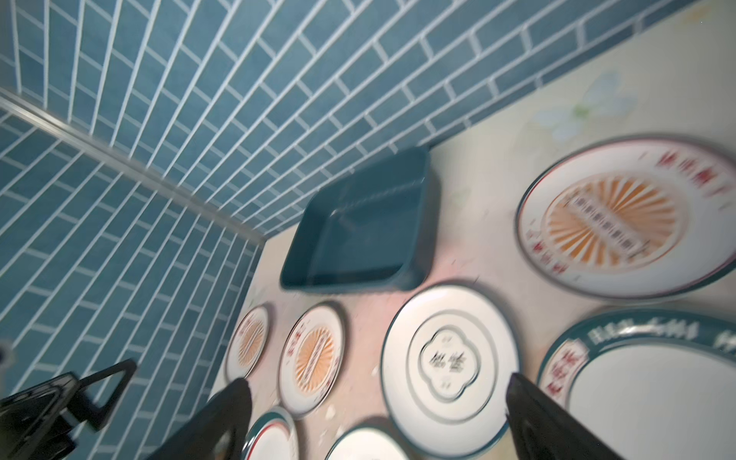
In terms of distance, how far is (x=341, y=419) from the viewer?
38.9 centimetres

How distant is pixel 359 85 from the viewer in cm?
48.2

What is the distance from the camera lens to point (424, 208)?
0.378 meters

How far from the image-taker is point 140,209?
0.726m

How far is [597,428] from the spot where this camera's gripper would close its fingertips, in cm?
24.6

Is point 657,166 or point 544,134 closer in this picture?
point 657,166

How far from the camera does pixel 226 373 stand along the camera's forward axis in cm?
66.3

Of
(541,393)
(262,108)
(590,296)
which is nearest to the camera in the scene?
(541,393)

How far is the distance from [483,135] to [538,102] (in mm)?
87

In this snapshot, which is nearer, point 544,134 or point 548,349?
point 548,349

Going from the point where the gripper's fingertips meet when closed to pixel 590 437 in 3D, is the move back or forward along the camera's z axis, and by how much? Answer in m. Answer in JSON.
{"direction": "back", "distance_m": 0.029}

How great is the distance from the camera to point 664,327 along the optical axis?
21.3 cm

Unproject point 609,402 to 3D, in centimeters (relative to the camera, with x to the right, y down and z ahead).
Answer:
(20.1, 12.9, 22.0)

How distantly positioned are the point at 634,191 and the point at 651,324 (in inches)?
5.31

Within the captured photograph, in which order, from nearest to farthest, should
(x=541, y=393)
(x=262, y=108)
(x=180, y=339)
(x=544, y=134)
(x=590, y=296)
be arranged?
(x=541, y=393) < (x=590, y=296) < (x=544, y=134) < (x=262, y=108) < (x=180, y=339)

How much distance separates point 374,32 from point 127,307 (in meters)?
0.819

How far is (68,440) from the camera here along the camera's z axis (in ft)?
0.935

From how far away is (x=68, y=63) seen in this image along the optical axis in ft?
1.690

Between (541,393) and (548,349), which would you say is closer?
(541,393)

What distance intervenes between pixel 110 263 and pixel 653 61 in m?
1.101

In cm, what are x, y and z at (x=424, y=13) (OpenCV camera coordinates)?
(7.6, -32.0, 39.0)

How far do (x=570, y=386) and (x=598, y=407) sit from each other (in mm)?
22

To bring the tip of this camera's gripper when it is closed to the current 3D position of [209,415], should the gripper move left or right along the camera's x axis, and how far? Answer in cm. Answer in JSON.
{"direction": "left", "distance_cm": 4.7}

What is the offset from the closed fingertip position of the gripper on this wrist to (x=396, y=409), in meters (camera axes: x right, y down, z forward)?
(0.029, 0.150, 0.235)

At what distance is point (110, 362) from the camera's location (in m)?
0.607

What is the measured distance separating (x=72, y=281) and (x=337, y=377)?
667 mm

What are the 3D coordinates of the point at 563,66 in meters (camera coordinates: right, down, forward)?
(0.308, -0.266, 0.421)
